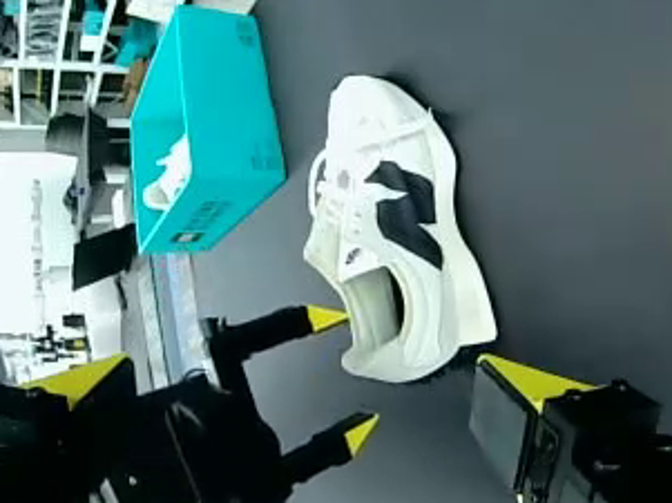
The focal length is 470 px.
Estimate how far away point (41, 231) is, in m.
3.880
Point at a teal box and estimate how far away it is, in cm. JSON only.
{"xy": [206, 88], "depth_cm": 64.0}
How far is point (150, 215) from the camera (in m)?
0.899
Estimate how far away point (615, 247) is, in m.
0.271
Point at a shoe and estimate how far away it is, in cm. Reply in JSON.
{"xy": [389, 247], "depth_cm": 35.2}
